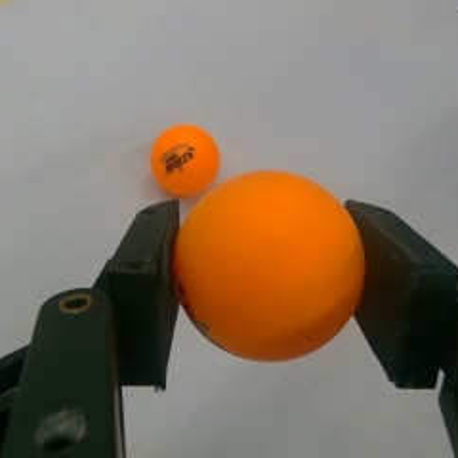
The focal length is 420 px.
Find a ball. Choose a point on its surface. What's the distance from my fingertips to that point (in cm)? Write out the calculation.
Where the fingertips would meet: pixel (256, 236), depth ~ 11.2 cm
Ball: pixel (184, 155), depth ~ 22.0 cm
Ahead = object depth - fingertip depth = 22.0 - 11.2 = 10.8 cm
Right of the fingertips ~ -2.9 cm
Down from the fingertips ~ -4.1 cm
Straight-line distance = sqrt(ahead**2 + right**2 + down**2) = sqrt(10.8**2 + (-2.9)**2 + (-4.1)**2) = 11.9 cm
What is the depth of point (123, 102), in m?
0.280
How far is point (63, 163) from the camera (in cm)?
24.8
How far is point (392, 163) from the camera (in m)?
0.294
